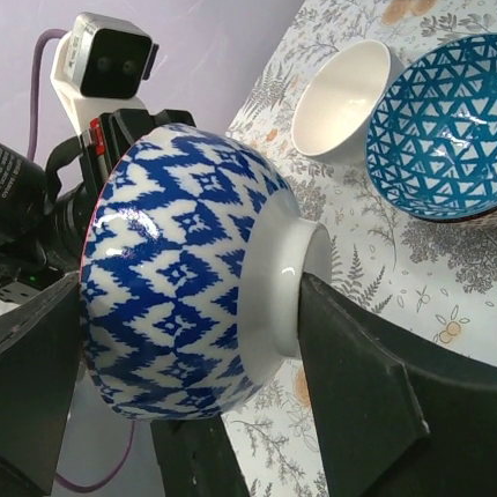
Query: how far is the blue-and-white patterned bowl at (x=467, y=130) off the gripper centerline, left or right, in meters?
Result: About 0.188 m right.
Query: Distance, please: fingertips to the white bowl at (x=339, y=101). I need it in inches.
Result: I estimate 14.6 in.
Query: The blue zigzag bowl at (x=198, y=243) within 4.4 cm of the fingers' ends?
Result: yes
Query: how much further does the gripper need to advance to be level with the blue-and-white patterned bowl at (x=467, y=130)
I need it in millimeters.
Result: 170 mm in the pointing direction.
